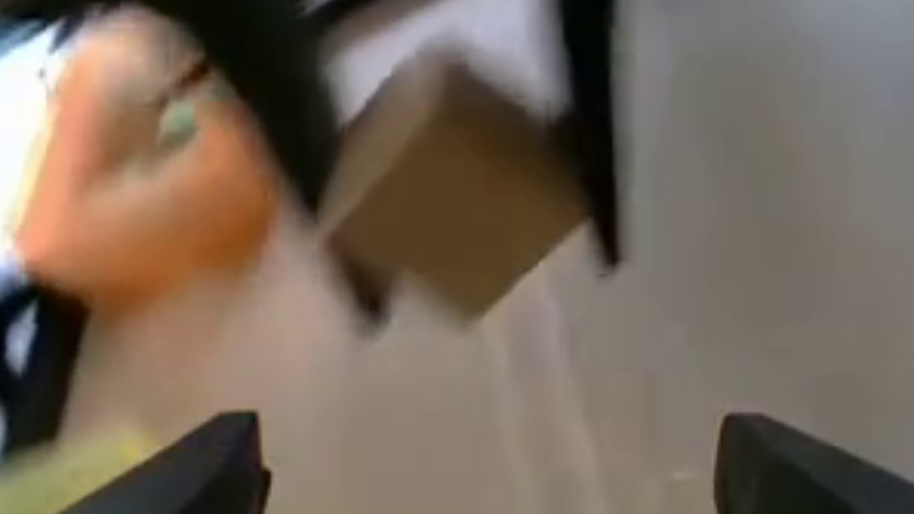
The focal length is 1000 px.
### Please work out how wide the tan cube at pixel column 450, row 195 is.
[a] 0.9 inches
[b] 1.5 inches
[c] 2.7 inches
[d] 0.5 inches
[b] 1.5 inches

### If I'm looking through this camera, how far away is the tan cube at pixel column 450, row 195?
[a] 48.3 inches
[b] 12.3 inches
[c] 6.2 inches
[d] 24.4 inches
[c] 6.2 inches

